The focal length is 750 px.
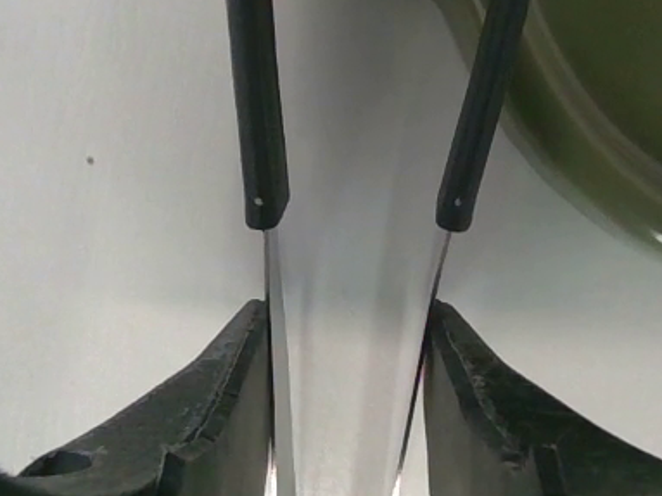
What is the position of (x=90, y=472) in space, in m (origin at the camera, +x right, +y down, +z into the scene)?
(-0.022, 0.020, 0.069)

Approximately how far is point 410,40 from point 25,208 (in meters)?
0.084

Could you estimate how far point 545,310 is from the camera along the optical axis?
15.7 centimetres

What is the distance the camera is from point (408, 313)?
0.157 meters

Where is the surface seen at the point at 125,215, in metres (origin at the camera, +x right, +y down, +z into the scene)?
(-0.042, -0.007, 0.153)

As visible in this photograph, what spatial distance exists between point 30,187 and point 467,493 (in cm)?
10.8

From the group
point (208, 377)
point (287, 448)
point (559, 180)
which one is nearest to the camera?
point (208, 377)

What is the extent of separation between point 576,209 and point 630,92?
2.6cm

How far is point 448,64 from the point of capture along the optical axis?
145 mm

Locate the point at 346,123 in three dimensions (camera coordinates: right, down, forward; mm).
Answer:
(3, -25, 148)

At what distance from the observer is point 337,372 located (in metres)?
0.159

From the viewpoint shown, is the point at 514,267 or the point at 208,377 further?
the point at 514,267

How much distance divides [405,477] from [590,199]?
0.239 ft

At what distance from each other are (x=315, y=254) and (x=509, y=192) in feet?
0.137

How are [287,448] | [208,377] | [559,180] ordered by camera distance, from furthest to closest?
1. [287,448]
2. [559,180]
3. [208,377]

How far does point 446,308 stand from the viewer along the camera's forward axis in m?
0.135

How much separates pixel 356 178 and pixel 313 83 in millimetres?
21

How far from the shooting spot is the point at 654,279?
0.511 feet

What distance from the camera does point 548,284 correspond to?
15.6cm

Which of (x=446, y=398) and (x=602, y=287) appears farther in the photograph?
(x=602, y=287)

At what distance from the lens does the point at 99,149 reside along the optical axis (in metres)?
0.150

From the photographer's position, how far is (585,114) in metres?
0.136

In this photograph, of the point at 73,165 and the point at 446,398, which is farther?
the point at 73,165
